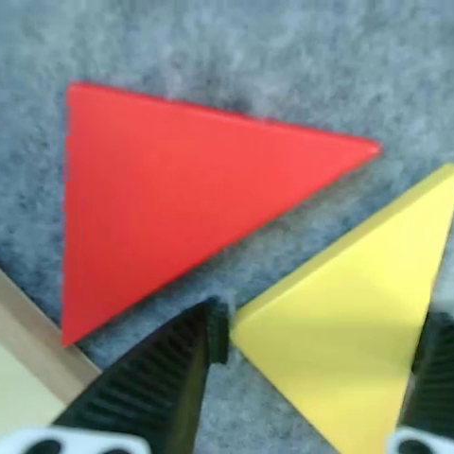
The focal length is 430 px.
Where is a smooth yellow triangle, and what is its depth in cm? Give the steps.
Pixel: (333, 333)
Edges: (284, 277), (425, 316)
Span in the image = sqrt((425 - 284)**2 + (316 - 277)**2) = 146 px
True span ~ 3.6 cm
Depth = focal length * true span / span in the image = 430 * 3.6 / 146 = 10.6 cm
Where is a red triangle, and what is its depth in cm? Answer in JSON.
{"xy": [173, 180], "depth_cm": 9.5}
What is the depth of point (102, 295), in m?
0.107
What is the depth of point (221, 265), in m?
0.112
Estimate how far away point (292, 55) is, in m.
0.093
